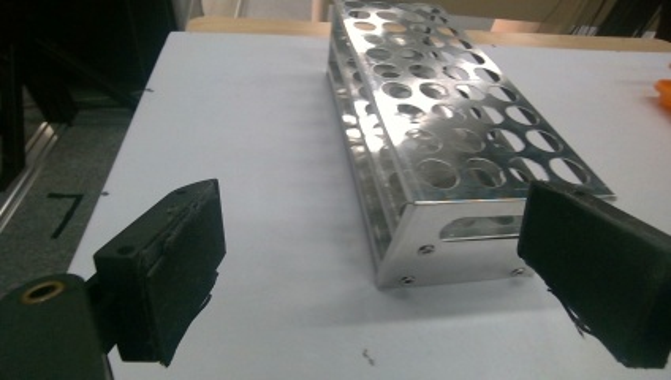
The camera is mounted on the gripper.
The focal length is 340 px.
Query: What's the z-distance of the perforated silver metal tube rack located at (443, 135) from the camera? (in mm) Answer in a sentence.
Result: Along the camera's viewing axis, the perforated silver metal tube rack located at (443, 135) is 177 mm out.
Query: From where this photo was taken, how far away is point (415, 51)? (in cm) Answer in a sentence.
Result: From where the picture was taken, point (415, 51) is about 24.4 cm away.
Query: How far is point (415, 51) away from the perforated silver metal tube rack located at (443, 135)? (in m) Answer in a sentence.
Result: The distance of point (415, 51) from the perforated silver metal tube rack located at (443, 135) is about 0.097 m.
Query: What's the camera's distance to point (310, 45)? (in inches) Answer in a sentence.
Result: From the lens, point (310, 45) is about 15.6 in away.
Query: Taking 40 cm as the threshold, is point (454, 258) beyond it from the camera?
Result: no
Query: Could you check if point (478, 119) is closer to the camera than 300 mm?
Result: yes
